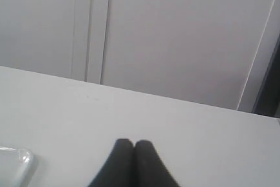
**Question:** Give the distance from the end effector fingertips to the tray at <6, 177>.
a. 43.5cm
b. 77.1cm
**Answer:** a

